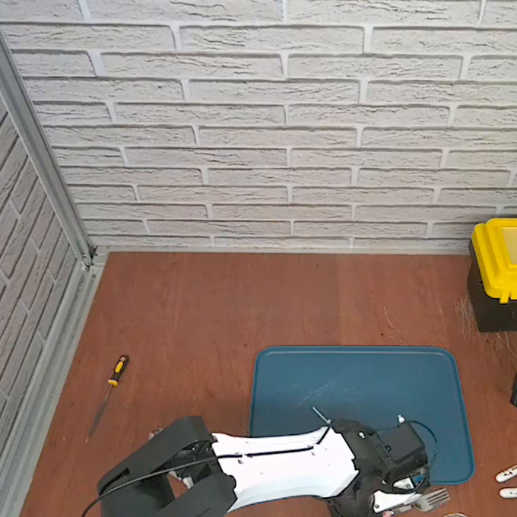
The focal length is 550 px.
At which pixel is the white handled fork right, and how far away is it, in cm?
(502, 476), 90.2 cm
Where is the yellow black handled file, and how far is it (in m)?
(119, 368), 1.031 m
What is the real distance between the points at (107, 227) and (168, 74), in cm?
41.1
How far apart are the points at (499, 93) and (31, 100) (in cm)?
83.4
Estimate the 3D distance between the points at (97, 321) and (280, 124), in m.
0.534
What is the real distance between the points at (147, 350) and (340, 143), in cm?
54.7
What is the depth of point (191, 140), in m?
1.051
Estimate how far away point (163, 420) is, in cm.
99.0
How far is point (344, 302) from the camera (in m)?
1.147
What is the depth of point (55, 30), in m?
0.895
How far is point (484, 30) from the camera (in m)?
0.888
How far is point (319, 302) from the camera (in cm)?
114.4
